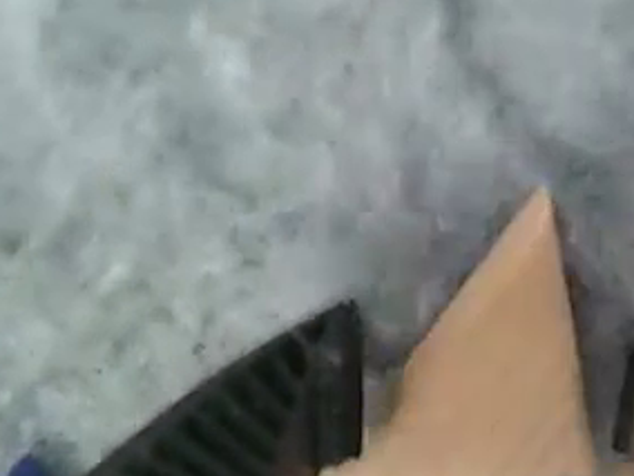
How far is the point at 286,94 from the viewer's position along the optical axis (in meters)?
0.114

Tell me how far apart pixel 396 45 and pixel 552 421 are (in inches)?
1.98

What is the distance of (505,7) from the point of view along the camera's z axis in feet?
0.353

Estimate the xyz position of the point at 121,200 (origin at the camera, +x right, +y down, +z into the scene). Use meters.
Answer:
(-0.023, -0.005, 0.122)

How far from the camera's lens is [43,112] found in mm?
119

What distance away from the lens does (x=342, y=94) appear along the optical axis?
114 millimetres

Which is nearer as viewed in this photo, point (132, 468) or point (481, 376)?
point (132, 468)

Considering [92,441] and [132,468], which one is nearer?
[132,468]

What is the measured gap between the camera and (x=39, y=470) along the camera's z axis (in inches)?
5.50

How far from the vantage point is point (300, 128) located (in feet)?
0.381

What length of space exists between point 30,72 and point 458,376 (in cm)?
6.1

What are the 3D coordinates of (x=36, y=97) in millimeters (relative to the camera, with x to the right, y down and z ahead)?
(-32, -16, 118)

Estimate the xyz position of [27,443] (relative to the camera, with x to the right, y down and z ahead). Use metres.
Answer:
(-0.037, 0.027, 0.139)

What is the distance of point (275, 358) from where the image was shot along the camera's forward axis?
0.113 metres

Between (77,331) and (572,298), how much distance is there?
0.202 feet

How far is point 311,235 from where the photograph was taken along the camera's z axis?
12.2cm

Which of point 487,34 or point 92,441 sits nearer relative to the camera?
point 487,34

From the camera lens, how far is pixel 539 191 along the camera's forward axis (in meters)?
0.116

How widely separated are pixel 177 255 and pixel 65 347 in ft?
0.065
